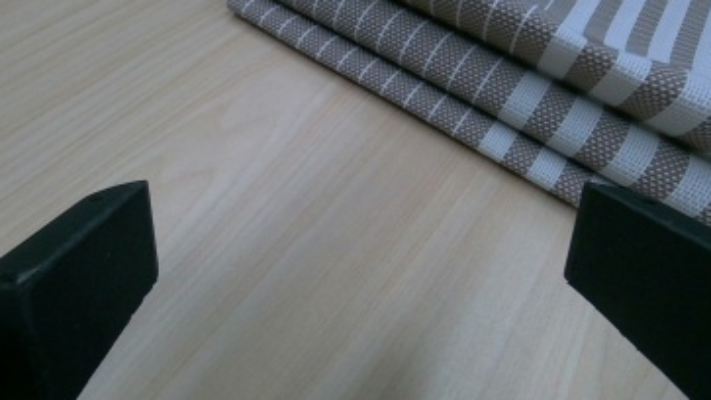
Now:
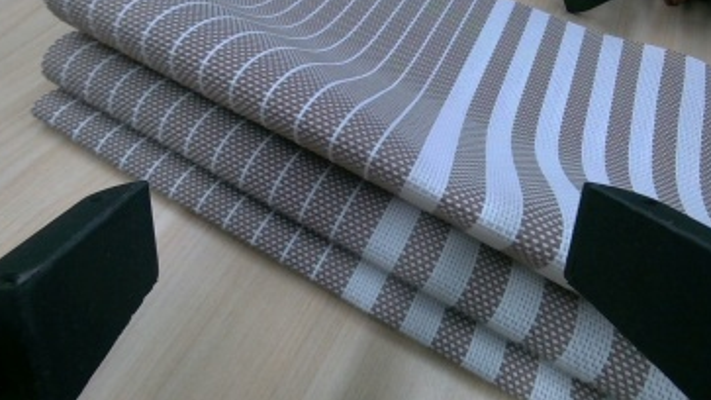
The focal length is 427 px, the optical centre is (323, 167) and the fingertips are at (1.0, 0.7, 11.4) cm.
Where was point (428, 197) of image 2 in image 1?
[571, 48]
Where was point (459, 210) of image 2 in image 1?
[597, 58]
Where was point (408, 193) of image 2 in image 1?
[553, 47]
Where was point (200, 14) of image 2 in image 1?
out of view
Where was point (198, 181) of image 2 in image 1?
[362, 57]
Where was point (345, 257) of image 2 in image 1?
[483, 117]
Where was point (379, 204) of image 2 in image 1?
[516, 73]
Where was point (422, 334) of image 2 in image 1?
[546, 178]
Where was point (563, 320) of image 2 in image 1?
[675, 165]
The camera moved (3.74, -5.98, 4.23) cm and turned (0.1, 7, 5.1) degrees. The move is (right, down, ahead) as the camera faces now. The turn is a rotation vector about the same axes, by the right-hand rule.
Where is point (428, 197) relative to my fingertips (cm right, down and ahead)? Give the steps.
Same point in image 1: (571, 48)
Lens distortion: small
Without the rotation = (571, 48) rotated by (-0.1, -7, -5.1) degrees = (495, 38)
Disparity in y = 38 − 197 = -159 px
Pixels from centre = 38 − 167 = -129 px
Depth = (focal length × move down − pixels from centre × move ahead) / disparity = (427 × (-5.98) − (-129) × 4.23) / (-159) = (-2553.46 − (-545.67)) / (-159) = -2007.79 / (-159) = 12.6 cm
Right of the camera = (x − centre x) × depth / focal length = (428 − 323) × 12.6 / 427 = 3.1 cm
Down from the camera = (y − centre y) × depth / focal length = (197 − 167) × 12.6 / 427 = 0.9 cm
From the fingertips = (right, down, depth) − fingertips = (3.1, 0.9, 12.6) − (1.0, 0.7, 11.4) = (2.1, 0.2, 1.2) cm
Is that point where the fingertips would close? maybe
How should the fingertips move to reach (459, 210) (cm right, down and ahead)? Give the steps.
Same point in image 1: (597, 58)
Lens distortion: small
Without the rotation = (597, 58) rotated by (-0.1, -7, -5.1) degrees = (519, 46)
Disparity in y = 46 − 210 = -164 px
Pixels from centre = 46 − 167 = -121 px
Depth = (focal length × move down − pixels from centre × move ahead) / disparity = (427 × (-5.98) − (-121) × 4.23) / (-164) = (-2553.46 − (-511.83)) / (-164) = -2041.63 / (-164) = 12.4 cm
Right of the camera = (x − centre x) × depth / focal length = (459 − 323) × 12.4 / 427 = 3.9 cm
Down from the camera = (y − centre y) × depth / focal length = (210 − 167) × 12.4 / 427 = 1.2 cm
From the fingertips = (right, down, depth) − fingertips = (3.9, 1.2, 12.4) − (1.0, 0.7, 11.4) = (2.9, 0.5, 1.0) cm
Is that point where the fingertips would close? maybe
